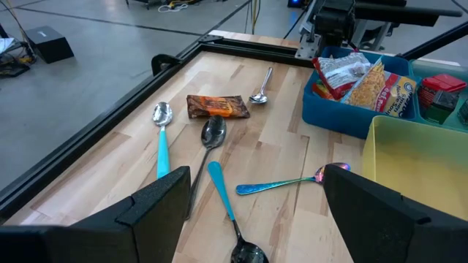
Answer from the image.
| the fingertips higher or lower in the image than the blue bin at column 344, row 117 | lower |
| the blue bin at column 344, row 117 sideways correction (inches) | right: 7 |
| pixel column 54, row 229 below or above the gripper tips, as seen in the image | below |
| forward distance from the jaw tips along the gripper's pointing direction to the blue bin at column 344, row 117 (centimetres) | 31 |
